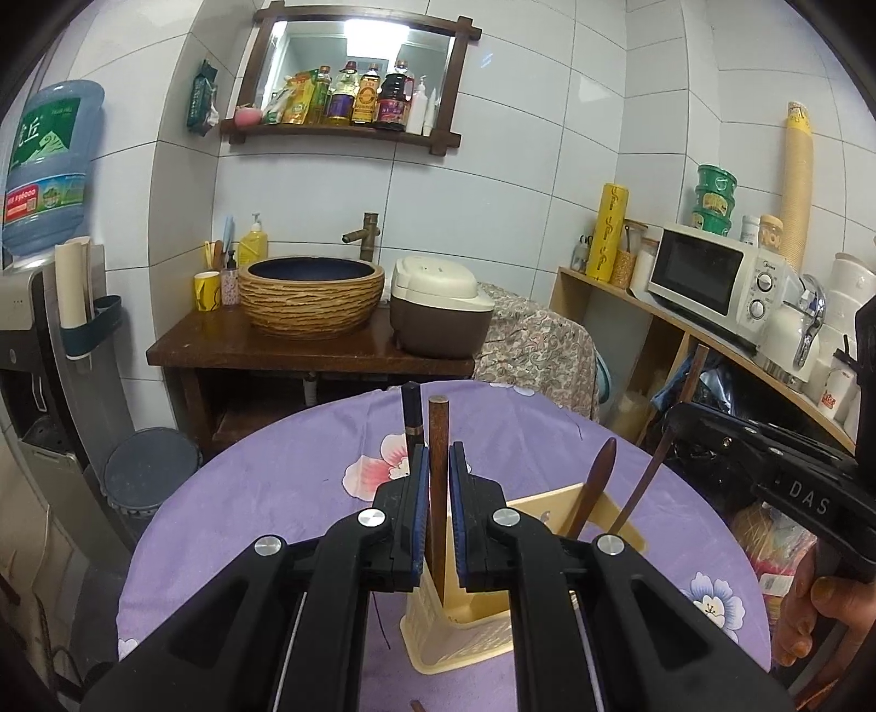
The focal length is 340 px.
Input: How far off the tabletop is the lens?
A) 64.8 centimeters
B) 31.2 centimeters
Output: B
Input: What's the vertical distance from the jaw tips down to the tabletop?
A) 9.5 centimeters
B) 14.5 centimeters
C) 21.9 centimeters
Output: C
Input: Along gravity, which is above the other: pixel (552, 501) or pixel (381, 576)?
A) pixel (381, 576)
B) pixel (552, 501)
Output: A
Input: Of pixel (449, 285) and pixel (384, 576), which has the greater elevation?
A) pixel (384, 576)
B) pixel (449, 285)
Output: A
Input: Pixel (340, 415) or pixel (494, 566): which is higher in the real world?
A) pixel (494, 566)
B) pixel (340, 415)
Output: A
